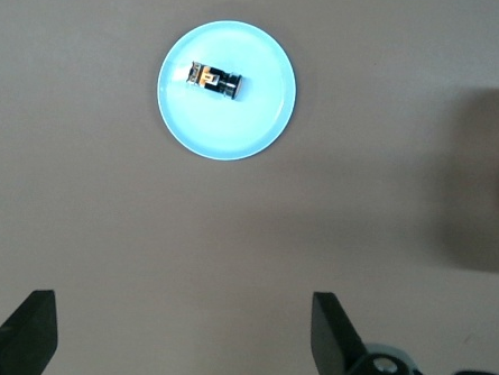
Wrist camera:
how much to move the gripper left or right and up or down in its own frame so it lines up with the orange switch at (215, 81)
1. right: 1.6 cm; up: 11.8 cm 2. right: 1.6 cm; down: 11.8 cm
1.
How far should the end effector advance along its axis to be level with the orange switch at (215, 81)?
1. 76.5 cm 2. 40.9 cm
2.
